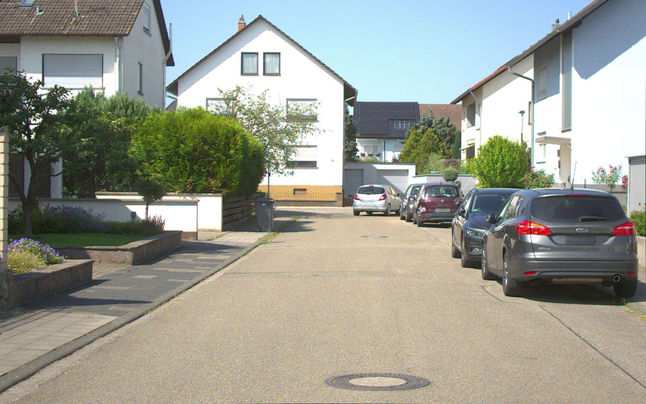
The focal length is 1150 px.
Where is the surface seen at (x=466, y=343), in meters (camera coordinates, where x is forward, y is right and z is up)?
(11.14, 1.41, -1.40)

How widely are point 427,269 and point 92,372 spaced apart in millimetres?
11432

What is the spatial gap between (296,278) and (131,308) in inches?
197

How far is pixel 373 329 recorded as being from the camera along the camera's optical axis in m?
12.0

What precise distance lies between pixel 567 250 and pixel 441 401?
7.24m

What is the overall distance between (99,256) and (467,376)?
12.3m

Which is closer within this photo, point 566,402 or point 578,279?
point 566,402

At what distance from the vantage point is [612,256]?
14.9 meters

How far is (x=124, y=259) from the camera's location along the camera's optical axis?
2050 centimetres

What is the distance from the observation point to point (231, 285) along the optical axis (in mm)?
17250

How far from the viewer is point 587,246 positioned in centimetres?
1489

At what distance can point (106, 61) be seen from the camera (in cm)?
4640

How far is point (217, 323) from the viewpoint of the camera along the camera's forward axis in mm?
12605

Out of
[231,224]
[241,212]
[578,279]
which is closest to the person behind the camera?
[578,279]

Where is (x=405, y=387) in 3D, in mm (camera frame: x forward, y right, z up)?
(8578, 634, -1401)

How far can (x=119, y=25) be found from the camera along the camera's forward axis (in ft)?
152

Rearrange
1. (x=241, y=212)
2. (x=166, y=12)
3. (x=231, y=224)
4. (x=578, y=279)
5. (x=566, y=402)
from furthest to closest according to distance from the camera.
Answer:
(x=166, y=12), (x=241, y=212), (x=231, y=224), (x=578, y=279), (x=566, y=402)

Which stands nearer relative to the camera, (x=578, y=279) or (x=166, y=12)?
(x=578, y=279)

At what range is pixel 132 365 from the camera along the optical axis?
9.81 m

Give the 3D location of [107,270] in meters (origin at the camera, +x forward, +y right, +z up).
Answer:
(19.10, -3.54, -1.20)

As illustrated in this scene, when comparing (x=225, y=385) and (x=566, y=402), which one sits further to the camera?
(x=225, y=385)

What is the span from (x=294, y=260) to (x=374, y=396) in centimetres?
1455

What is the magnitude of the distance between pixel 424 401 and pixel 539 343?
3461mm
